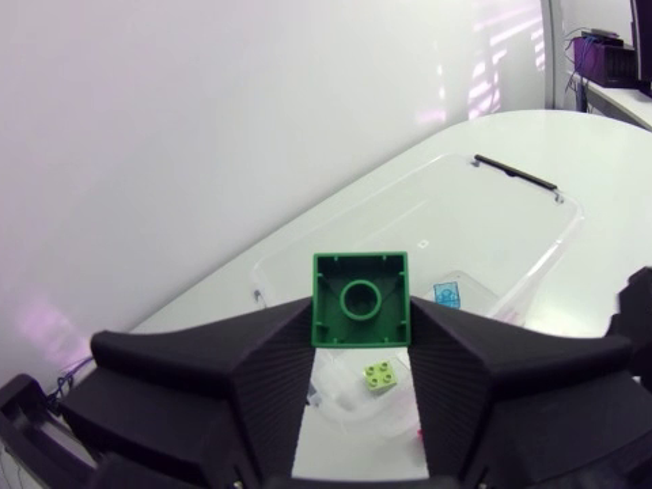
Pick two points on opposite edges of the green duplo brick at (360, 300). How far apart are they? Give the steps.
Actual span ≈ 3.3 cm
Endpoints: (360, 253), (360, 347)
Apparent span = 347 − 253 = 94 px
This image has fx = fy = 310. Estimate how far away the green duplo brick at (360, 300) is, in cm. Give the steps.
Depth = focal length × actual span / apparent span = 310 × 3.3 / 94 = 10.9 cm
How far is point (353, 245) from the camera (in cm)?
32.2
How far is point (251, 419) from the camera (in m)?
0.05
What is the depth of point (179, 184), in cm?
47.5
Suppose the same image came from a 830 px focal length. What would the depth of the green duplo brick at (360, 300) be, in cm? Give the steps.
Depth = focal length × actual span / apparent span = 830 × 3.3 / 94 = 29.1 cm
